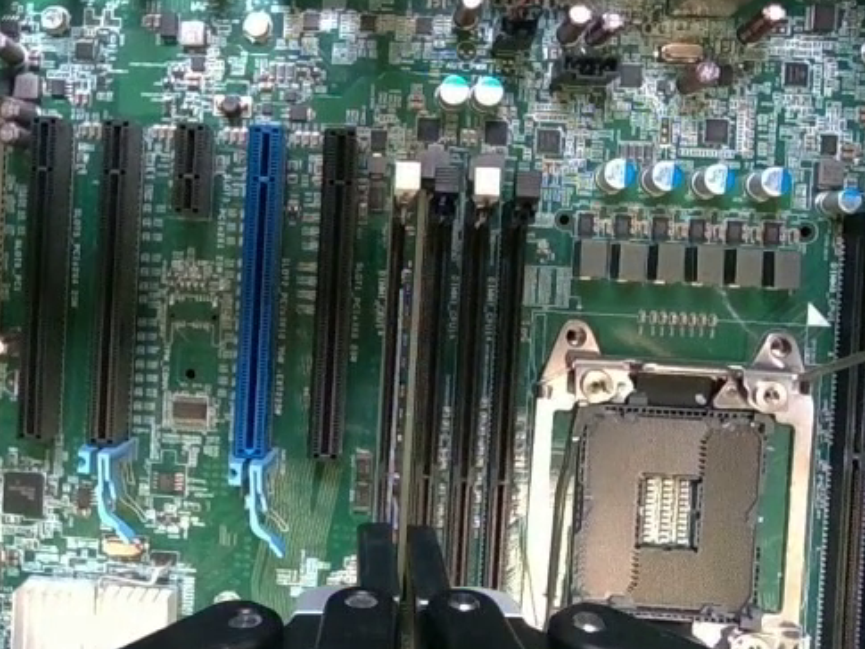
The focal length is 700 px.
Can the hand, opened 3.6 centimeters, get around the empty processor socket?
No.

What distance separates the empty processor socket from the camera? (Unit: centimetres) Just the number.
19.4

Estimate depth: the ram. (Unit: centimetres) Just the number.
19.7

